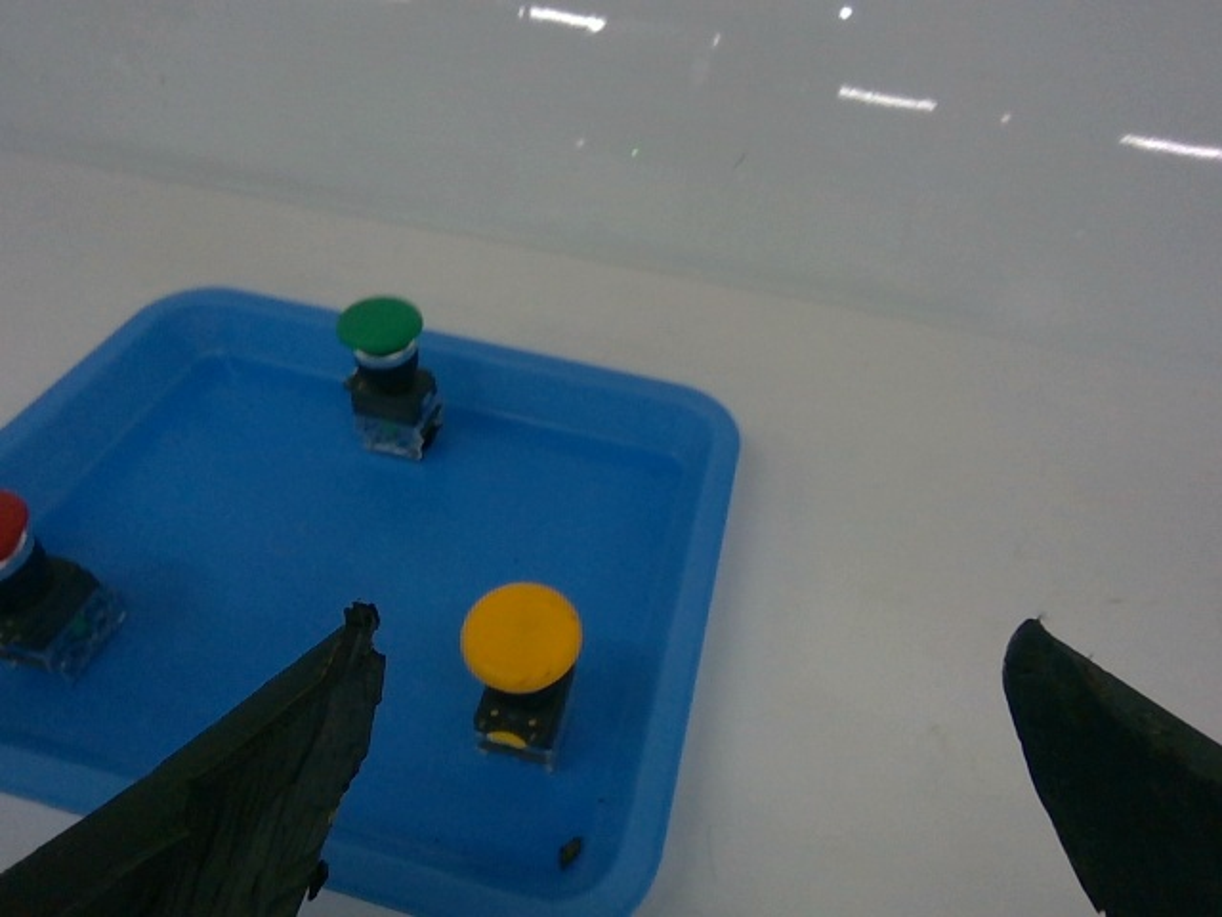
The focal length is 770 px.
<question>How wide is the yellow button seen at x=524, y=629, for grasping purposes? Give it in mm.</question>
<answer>around 37mm</answer>
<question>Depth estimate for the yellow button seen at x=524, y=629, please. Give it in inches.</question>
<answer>around 9.6in</answer>
